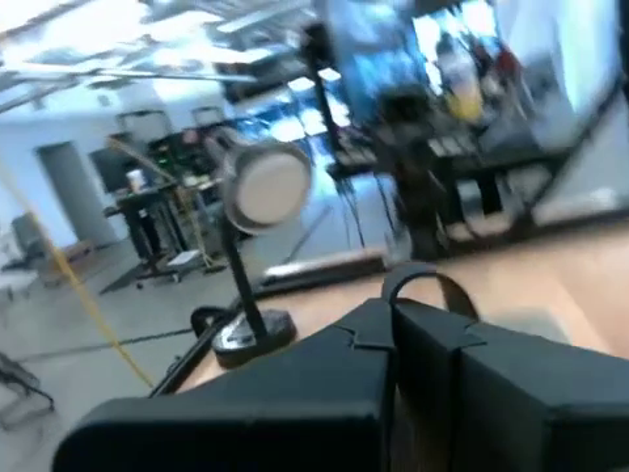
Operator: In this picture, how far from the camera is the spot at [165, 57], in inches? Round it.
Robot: About 191 inches
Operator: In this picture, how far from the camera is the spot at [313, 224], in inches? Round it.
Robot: About 154 inches
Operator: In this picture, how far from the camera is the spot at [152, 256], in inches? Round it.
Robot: About 176 inches
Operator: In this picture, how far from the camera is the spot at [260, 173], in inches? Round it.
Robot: About 20 inches
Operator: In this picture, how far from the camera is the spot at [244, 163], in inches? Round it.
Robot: About 20 inches
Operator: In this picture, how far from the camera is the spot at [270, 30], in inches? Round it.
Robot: About 183 inches
